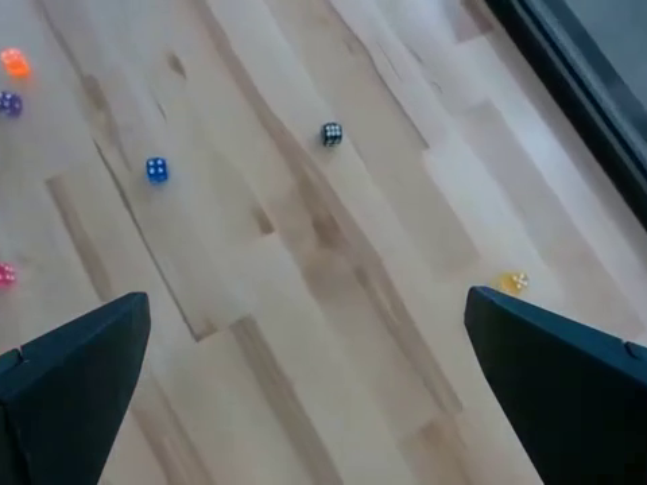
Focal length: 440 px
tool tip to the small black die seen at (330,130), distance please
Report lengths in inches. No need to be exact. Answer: 10 in
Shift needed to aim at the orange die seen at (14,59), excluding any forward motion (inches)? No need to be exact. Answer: Left by 8 in, then up by 3 in
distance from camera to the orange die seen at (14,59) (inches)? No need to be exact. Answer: 13 in
